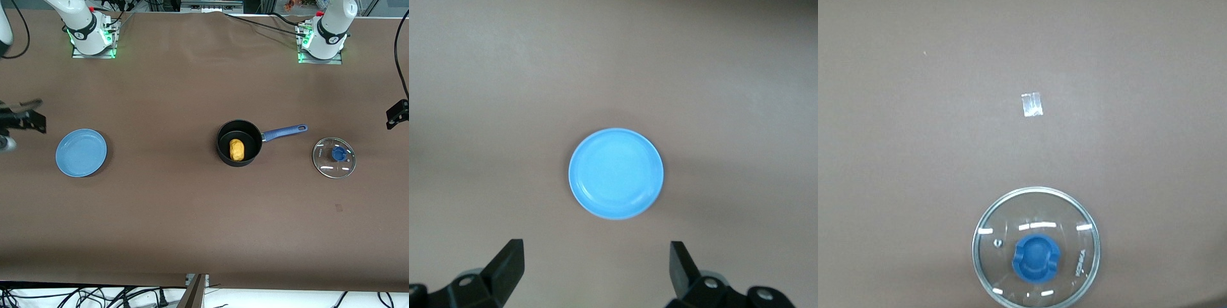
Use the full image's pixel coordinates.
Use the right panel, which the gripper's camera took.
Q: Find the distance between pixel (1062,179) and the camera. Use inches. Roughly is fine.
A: about 21 inches
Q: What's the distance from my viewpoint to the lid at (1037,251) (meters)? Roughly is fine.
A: about 0.48 meters
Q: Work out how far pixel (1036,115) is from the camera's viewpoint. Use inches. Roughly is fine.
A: about 21 inches
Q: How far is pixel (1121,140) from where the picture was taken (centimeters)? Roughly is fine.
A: about 53 centimeters
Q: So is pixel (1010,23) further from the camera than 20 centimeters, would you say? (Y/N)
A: Y
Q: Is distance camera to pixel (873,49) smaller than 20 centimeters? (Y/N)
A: N
